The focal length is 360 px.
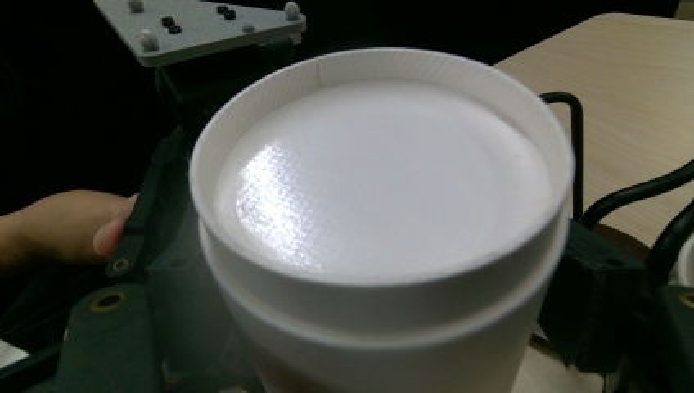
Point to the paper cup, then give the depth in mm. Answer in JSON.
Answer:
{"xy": [380, 187], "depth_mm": 69}

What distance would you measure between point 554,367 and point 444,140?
0.696ft

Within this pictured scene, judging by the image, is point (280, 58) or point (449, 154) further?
point (280, 58)

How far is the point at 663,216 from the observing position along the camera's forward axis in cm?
26.3

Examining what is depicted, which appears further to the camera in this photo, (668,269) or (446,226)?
(668,269)

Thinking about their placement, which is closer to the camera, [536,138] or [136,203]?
[536,138]

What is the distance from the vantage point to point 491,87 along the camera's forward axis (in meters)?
0.079

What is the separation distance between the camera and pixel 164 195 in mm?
145

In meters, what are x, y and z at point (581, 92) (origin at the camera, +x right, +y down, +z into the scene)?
(0.271, -0.119, 0.405)

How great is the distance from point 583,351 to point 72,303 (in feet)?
1.579

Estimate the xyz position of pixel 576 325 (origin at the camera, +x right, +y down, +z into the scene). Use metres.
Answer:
(0.048, 0.027, 0.074)

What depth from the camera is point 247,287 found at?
56mm

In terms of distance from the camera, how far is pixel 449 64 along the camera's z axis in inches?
3.30

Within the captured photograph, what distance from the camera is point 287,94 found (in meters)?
0.085

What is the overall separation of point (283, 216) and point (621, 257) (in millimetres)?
65

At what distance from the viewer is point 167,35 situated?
0.399 feet

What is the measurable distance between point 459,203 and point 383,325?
27 millimetres

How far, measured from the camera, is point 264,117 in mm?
84
